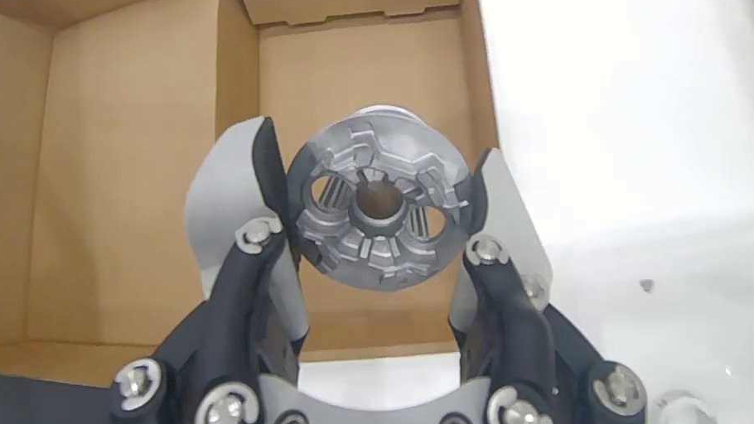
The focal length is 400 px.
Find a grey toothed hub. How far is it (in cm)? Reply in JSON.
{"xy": [378, 188], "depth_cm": 12.2}
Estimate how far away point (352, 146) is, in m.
0.116
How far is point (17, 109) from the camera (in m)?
0.369
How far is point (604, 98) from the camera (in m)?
0.349
